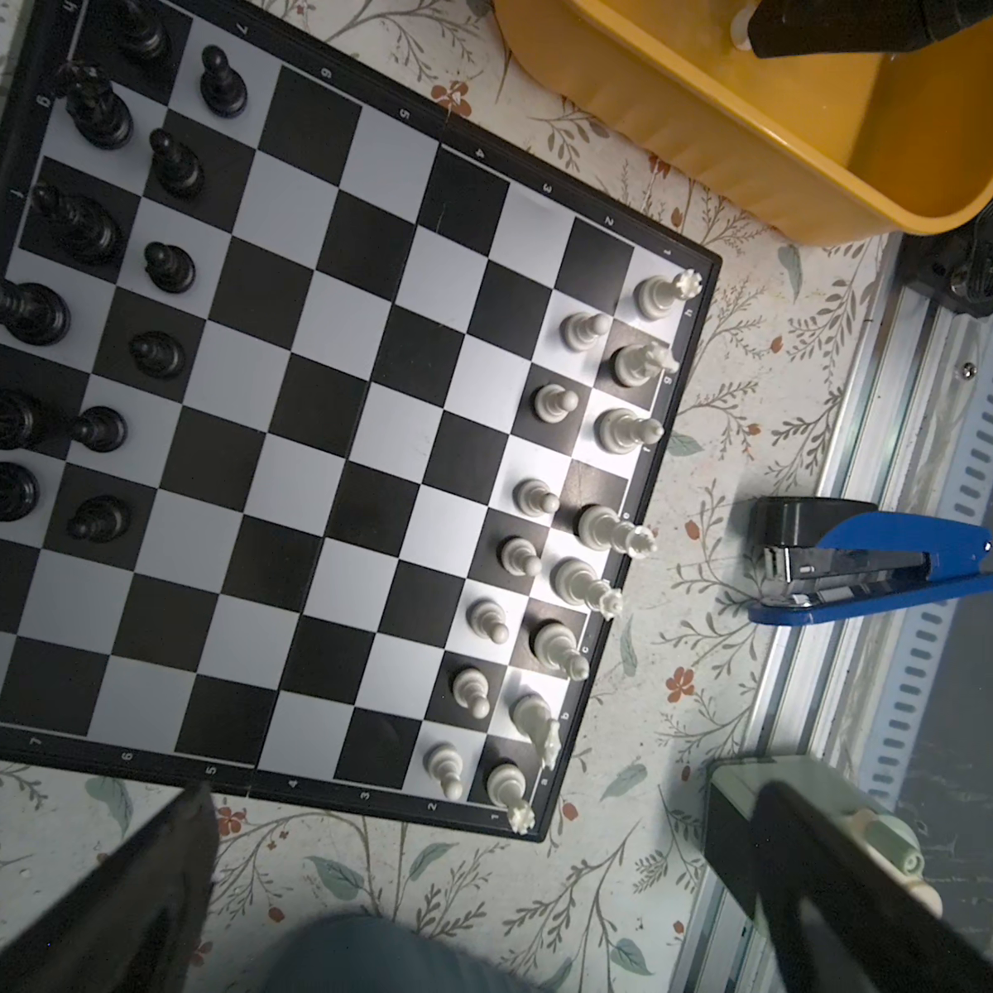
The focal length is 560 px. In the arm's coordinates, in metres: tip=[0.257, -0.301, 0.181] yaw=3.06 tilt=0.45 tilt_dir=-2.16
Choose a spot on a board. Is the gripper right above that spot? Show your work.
Board: at (247, 646)
Spot straight below the gripper: (396, 595)
Offset right in the image: about -0.061 m
Offset up in the image: about -0.017 m
Image right, in the arm's axes = (cos(yaw), sin(yaw)) = (cos(3.06), sin(3.06)) = (-0.997, 0.082)
Image up, in the arm's axes = (-sin(yaw), cos(yaw)) = (-0.082, -0.997)
Move = offset right * image right + offset up * image up = -0.061 * (-0.997, 0.082) + (-0.017) * (-0.082, -0.997) = (0.062, 0.012) m
New position = tip + move = (0.257, -0.301) + (0.062, 0.012) = (0.319, -0.289) m
Distance to move = sqrt(0.062^2 + 0.012^2) = 0.063 m
Lined up (within 0.02 m)? 0.063 >= 0.02, so no
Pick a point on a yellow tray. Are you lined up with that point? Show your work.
Yellow tray: at (849, 146)
Spot straight below the gripper: (396, 595)
Offset right in the image: about 0.245 m
Offset up in the image: about 0.209 m
Image right, in the arm's axes = (cos(yaw), sin(yaw)) = (cos(3.06), sin(3.06)) = (-0.997, 0.082)
Image up, in the arm's axes = (-sin(yaw), cos(yaw)) = (-0.082, -0.997)
Move = offset right * image right + offset up * image up = 0.245 * (-0.997, 0.082) + 0.209 * (-0.082, -0.997) = (-0.261, -0.188) m
New position = tip + move = (0.257, -0.301) + (-0.261, -0.188) = (-0.004, -0.489) m
Distance to move = sqrt((-0.261)^2 + (-0.188)^2) = 0.322 m
Lined up (within 0.02 m)? 0.322 >= 0.02, so no
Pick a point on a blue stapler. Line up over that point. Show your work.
Blue stapler: at (855, 560)
Spot straight below the gripper: (396, 595)
Offset right in the image: about 0.243 m
Offset up in the image: about 0.003 m
Image right, in the arm's axes = (cos(yaw), sin(yaw)) = (cos(3.06), sin(3.06)) = (-0.997, 0.082)
Image up, in the arm's axes = (-sin(yaw), cos(yaw)) = (-0.082, -0.997)
Move = offset right * image right + offset up * image up = 0.243 * (-0.997, 0.082) + 0.003 * (-0.082, -0.997) = (-0.243, 0.017) m
New position = tip + move = (0.257, -0.301) + (-0.243, 0.017) = (0.014, -0.284) m
Distance to move = sqrt((-0.243)^2 + 0.017^2) = 0.244 m
Lined up already (within 0.02 m)? 0.244 >= 0.02, so no
